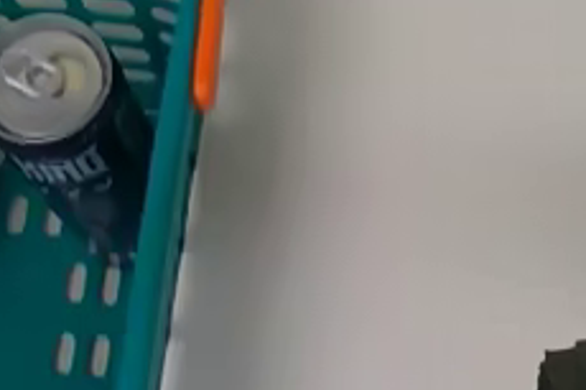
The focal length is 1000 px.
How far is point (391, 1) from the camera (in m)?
0.391
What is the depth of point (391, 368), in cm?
35.1
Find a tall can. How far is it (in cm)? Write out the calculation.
Position in the image: (52, 95)
Edge pixels: (24, 174), (131, 95)
Apparent span = √((131 - 24)² + (174 - 95)²) = 133 px
Actual span ≈ 5.2 cm
Distance from the camera = focal length × actual span / apparent span = 1000 × 5.2 / 133 = 39.1 cm
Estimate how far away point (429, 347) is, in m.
0.352
